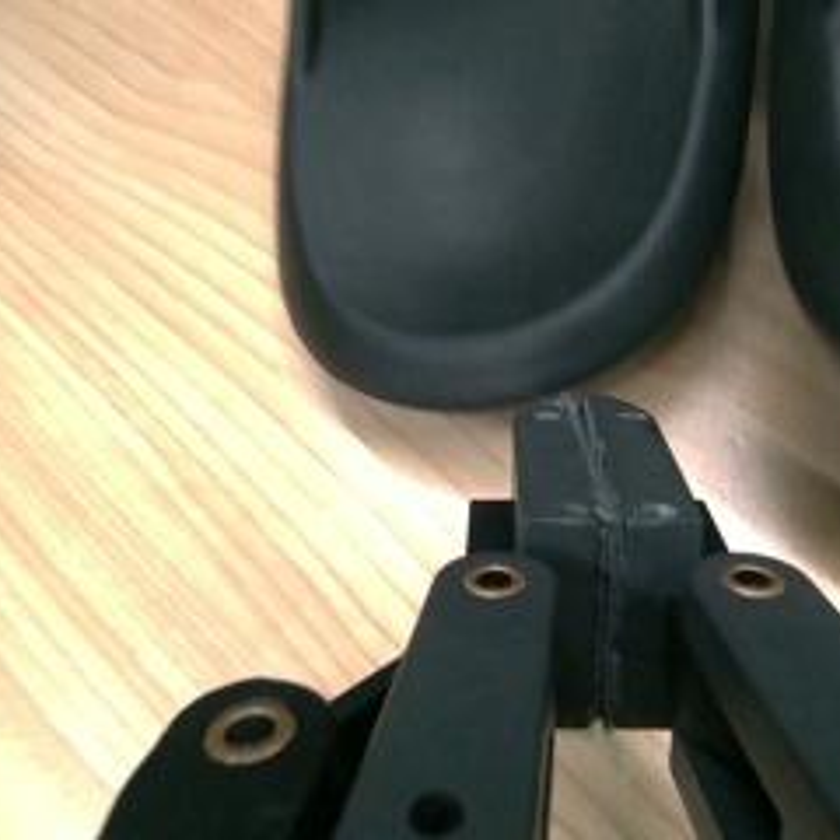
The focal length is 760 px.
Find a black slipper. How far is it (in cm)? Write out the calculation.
Pixel: (516, 131)
Edges: (281, 203), (729, 203)
Apparent size = 729 - 281 = 448 px
True size: about 8.6 cm
Depth = focal length * true size / apparent size = 760 * 8.6 / 448 = 14.6 cm
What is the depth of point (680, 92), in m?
0.143
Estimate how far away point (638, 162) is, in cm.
14.1
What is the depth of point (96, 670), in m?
0.134
